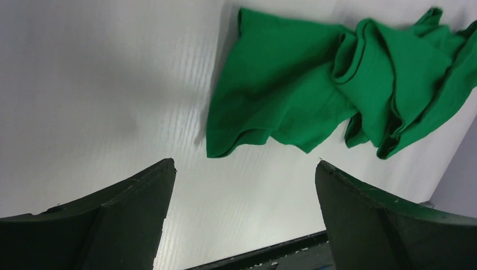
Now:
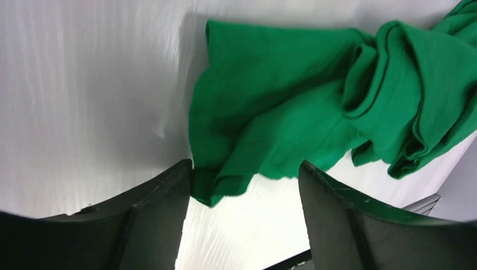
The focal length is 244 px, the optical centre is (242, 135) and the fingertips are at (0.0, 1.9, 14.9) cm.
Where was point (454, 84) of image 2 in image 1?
[420, 72]
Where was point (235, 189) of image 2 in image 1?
[257, 140]
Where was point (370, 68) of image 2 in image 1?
[352, 49]
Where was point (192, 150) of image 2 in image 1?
[214, 110]
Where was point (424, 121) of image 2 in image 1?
[399, 97]
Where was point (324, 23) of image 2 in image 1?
[319, 19]
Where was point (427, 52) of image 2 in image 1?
[395, 41]
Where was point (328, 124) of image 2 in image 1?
[324, 96]
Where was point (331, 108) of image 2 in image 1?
[326, 82]
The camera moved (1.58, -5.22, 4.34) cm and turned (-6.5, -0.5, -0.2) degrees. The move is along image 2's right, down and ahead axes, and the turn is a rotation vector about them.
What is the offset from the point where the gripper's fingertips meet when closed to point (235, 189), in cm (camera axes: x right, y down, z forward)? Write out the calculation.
Match in image 1: (257, 140)
Lens distortion: small
Corrected for the turn = (257, 140) rotated by (6.5, 0.5, 0.2) degrees = (259, 112)
Disparity in y = 112 - 189 = -77 px
Pixels from centre = 112 - 135 = -23 px
Depth = (focal length * move down - pixels from centre * move ahead) / disparity = (244 * (-5.22) - (-23) * 4.34) / (-77) = (-1273.68 - (-99.82)) / (-77) = -1173.86 / (-77) = 15.2 cm
Right of the camera = (x - centre x) * depth / focal length = (235 - 242) * 15.2 / 244 = -0.4 cm
Down from the camera = (y - centre y) * depth / focal length = (189 - 135) * 15.2 / 244 = 3.4 cm
From the fingertips = (right, down, depth) - fingertips = (-0.4, 3.4, 15.2) - (0.0, 1.9, 14.9) = (-0.4, 1.5, 0.3) cm
Between the fingers? maybe
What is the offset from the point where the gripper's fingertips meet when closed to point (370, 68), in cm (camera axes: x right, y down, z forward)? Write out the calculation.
Match in image 1: (352, 49)
Lens distortion: small
Corrected for the turn = (352, 49) rotated by (6.5, 0.5, 0.2) degrees = (360, 16)
Disparity in y = 16 - 68 = -52 px
Pixels from centre = 16 - 135 = -119 px
Depth = (focal length * move down - pixels from centre * move ahead) / disparity = (244 * (-5.22) - (-119) * 4.34) / (-52) = (-1273.68 - (-516.46)) / (-52) = -757.22 / (-52) = 14.6 cm
Right of the camera = (x - centre x) * depth / focal length = (370 - 242) * 14.6 / 244 = 7.7 cm
Down from the camera = (y - centre y) * depth / focal length = (68 - 135) * 14.6 / 244 = -4.0 cm
From the fingertips = (right, down, depth) - fingertips = (7.7, -4.0, 14.6) - (0.0, 1.9, 14.9) = (7.7, -5.9, -0.3) cm
Between the fingers? no
